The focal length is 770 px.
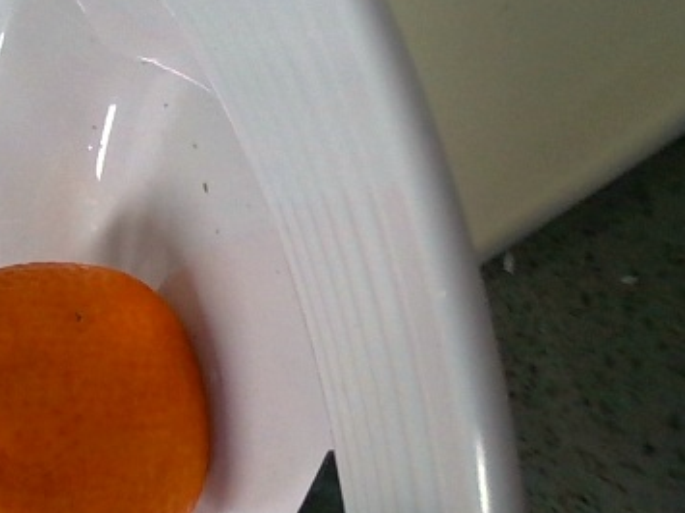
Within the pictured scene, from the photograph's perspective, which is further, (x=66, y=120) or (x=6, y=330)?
(x=66, y=120)

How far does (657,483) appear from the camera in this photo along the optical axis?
0.523ft

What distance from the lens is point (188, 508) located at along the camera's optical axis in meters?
0.16

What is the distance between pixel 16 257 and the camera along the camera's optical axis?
0.20 meters

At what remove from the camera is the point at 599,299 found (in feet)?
0.55

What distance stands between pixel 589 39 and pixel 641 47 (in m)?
0.01

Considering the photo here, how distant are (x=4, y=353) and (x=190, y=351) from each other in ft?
0.13

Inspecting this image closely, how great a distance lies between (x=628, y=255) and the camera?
160mm

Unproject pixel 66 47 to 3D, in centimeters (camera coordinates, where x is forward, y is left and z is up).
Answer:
(15.4, 5.6, 4.2)

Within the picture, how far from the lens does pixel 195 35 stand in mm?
78

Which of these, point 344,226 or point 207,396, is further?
point 207,396

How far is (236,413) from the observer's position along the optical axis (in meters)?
0.15

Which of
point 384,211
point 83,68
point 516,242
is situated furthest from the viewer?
point 516,242

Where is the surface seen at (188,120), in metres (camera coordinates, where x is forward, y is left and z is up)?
(0.149, 0.030, 0.026)

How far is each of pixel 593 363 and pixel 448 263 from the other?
0.13m

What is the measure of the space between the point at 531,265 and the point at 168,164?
0.09 m

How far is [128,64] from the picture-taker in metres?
0.15

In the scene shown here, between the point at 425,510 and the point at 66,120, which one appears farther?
the point at 66,120

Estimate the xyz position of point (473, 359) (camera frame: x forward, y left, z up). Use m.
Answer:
(0.055, -0.009, -0.007)

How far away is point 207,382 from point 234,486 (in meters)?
0.02

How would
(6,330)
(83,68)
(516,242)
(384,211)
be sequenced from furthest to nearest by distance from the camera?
1. (516,242)
2. (83,68)
3. (6,330)
4. (384,211)

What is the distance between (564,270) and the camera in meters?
0.17
